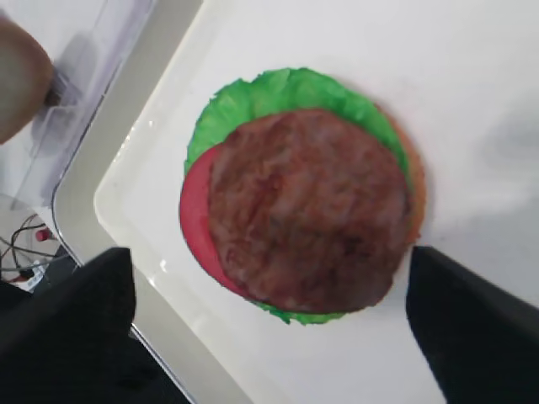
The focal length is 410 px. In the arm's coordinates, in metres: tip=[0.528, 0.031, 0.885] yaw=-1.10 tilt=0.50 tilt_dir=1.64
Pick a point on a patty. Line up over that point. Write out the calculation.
Patty: pixel (312, 207)
Going straight down, the gripper lands at: (355, 207)
Error right in the picture ≈ 0.001 m
Error up in the picture ≈ 0.014 m
Picture right, in the arm's axes = (cos(yaw), sin(yaw)) = (cos(-1.10), sin(-1.10)) = (0.454, -0.891)
Picture up, in the arm's axes = (-sin(yaw), cos(yaw)) = (0.891, 0.454)
Move = error right × picture right + error up × picture up = 0.001 × (0.454, -0.891) + 0.014 × (0.891, 0.454) = (0.013, 0.005) m
Target = tip + move = (0.528, 0.031) + (0.013, 0.005) = (0.541, 0.036) m
Length of the move = √(0.013² + 0.005²) = 0.014 m
Lined up before the move (within 0.02 m)? 0.014 < 0.02, so yes
